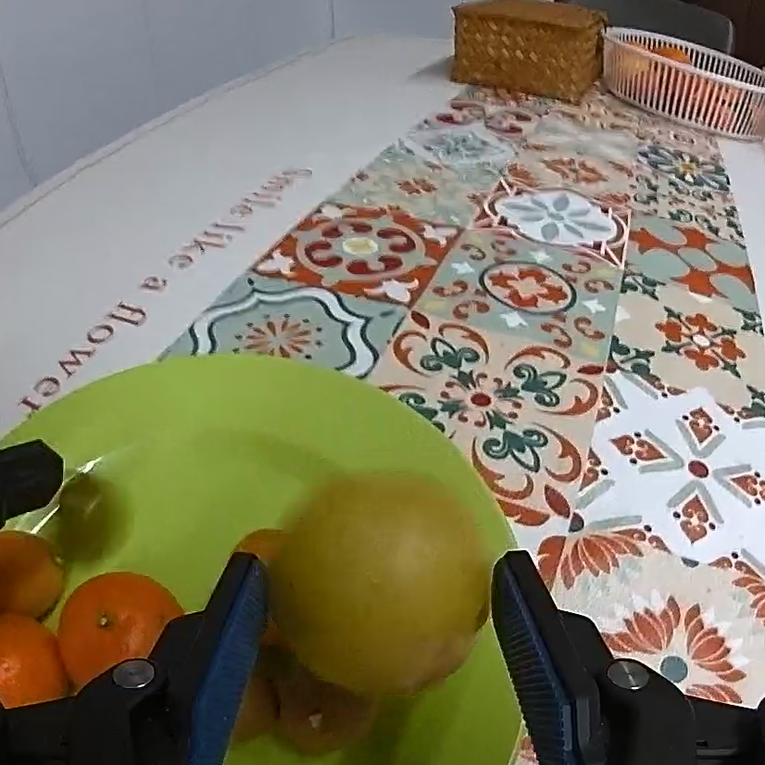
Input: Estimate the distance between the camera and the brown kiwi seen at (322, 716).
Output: approximately 130 millimetres
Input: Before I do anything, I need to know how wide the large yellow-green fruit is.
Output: approximately 45 millimetres
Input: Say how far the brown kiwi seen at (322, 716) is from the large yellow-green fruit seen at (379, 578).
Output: approximately 53 millimetres
